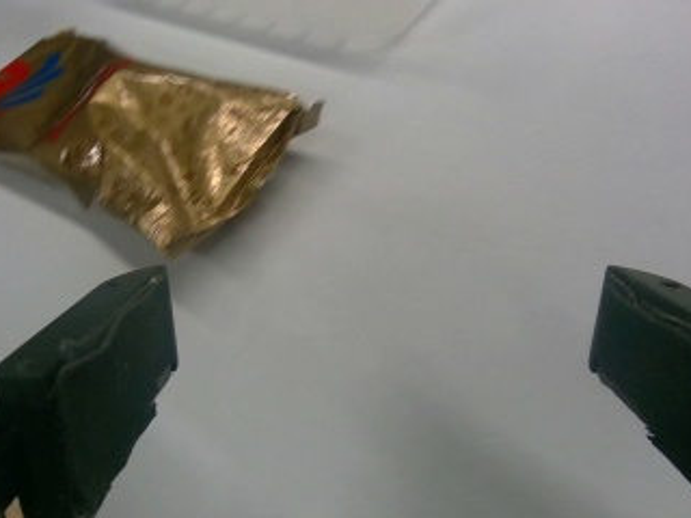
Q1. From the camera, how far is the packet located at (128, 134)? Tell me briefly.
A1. In this image, the depth of the packet located at (128, 134) is roughly 19.0 cm.

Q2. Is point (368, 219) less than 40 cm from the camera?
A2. Yes

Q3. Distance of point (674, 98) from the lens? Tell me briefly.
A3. From where the picture was taken, point (674, 98) is about 23.2 cm away.

